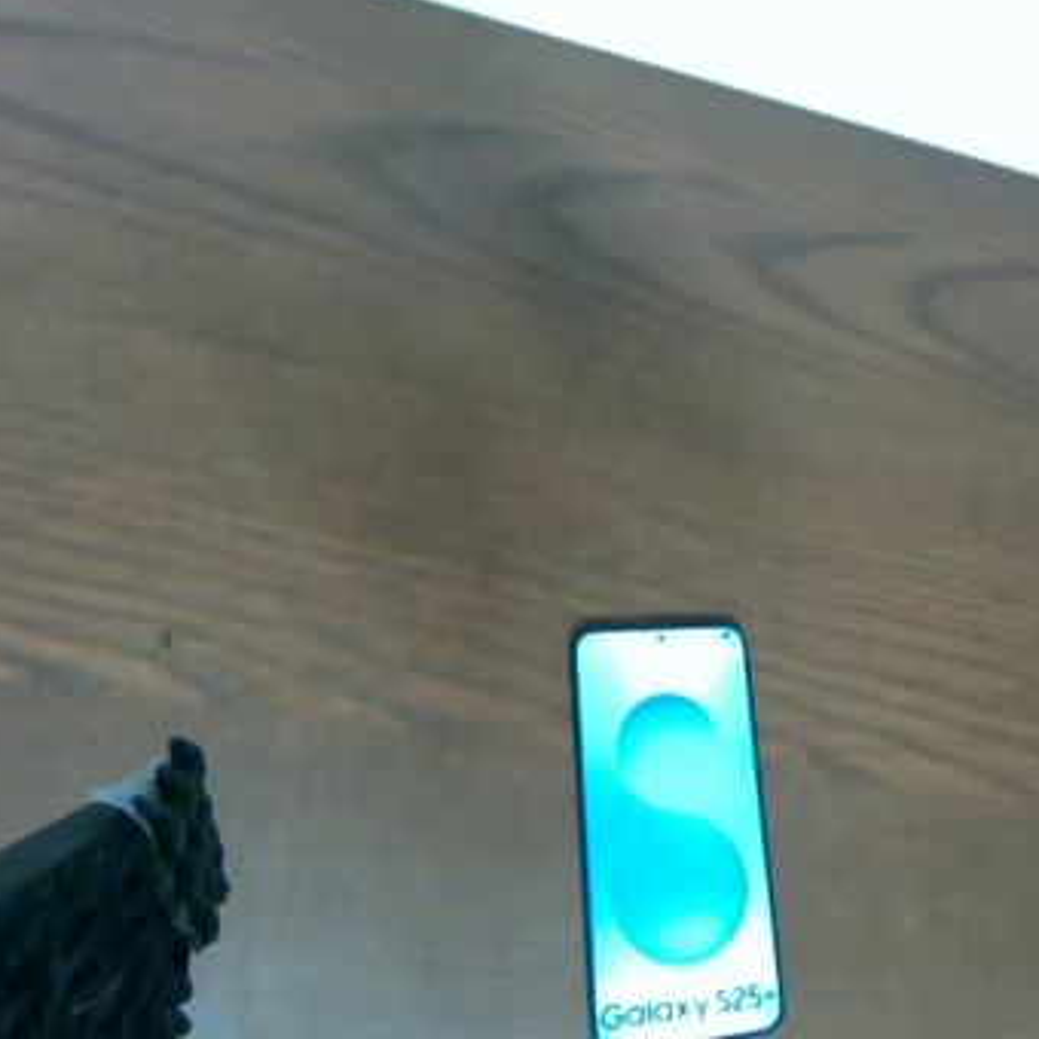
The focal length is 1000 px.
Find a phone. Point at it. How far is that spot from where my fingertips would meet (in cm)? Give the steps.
Where the fingertips would meet: pixel (658, 841), depth ≈ 9.5 cm
Phone: pixel (682, 958), depth ≈ 37.7 cm
Ahead = object depth − fingertip depth = 37.7 − 9.5 = 28.2 cm
Right of the fingertips ≈ 0.6 cm
Down from the fingertips ≈ 14.5 cm
Total distance = √(ahead² + right² + down²) = √(28.2² + 0.6² + 14.5²) = 31.7 cm
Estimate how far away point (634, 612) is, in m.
0.422
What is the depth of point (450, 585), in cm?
40.4
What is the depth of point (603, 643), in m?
0.407
